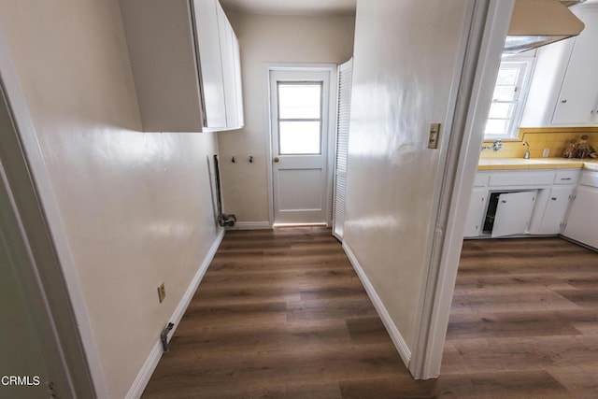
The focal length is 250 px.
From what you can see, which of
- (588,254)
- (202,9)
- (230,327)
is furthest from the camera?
(588,254)

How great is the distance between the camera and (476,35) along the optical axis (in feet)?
2.91

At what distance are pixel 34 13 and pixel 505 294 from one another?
3094mm

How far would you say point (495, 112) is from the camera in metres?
3.11

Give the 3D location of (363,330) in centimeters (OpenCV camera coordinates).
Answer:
(44, 88, 169)

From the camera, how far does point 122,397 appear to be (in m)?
1.15

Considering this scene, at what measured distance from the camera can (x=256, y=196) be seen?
329 centimetres

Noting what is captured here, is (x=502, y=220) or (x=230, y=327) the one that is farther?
(x=502, y=220)

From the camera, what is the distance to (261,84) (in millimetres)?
2930

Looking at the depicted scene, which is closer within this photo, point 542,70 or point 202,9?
point 202,9

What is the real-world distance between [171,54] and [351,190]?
1835mm

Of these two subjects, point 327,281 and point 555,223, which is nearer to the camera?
point 327,281

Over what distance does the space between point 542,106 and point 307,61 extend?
9.01 feet

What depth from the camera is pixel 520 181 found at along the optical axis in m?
2.75

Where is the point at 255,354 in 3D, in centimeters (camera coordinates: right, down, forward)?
(-26, 93, 151)

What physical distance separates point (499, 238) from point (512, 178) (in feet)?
2.46

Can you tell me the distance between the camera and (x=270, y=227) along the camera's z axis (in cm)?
342

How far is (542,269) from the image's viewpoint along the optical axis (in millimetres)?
2379

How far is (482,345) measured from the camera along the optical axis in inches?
61.6

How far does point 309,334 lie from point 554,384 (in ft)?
4.34

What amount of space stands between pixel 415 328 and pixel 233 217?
248cm

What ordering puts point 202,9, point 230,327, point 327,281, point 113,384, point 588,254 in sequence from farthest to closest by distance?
point 588,254, point 327,281, point 230,327, point 202,9, point 113,384

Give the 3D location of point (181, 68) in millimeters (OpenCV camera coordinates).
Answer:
(-585, -652, 1248)
